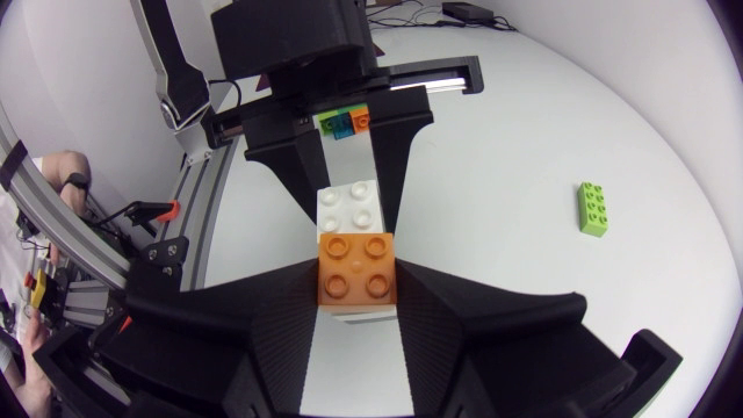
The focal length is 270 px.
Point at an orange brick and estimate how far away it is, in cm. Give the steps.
Pixel: (356, 283)
Edge pixels: (357, 233), (357, 305)
Span in the image = 305 - 233 = 72 px
Real span ≈ 2.9 cm
Distance = focal length * real span / span in the image = 270 * 2.9 / 72 = 10.9 cm
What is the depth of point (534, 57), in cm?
52.2
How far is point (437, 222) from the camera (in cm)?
26.7
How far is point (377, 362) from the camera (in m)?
0.19
